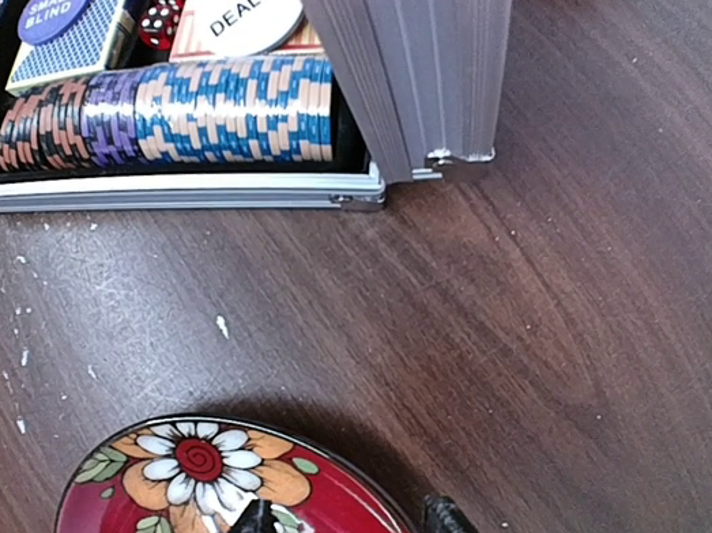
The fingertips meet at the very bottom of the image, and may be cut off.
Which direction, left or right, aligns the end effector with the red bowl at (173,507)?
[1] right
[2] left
[2]
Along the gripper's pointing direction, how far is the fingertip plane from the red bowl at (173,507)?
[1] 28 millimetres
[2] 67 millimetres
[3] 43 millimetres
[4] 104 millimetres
[3]
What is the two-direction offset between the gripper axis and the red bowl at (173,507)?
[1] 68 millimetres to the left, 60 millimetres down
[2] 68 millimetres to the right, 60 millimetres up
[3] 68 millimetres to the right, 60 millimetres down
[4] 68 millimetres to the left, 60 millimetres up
[1]
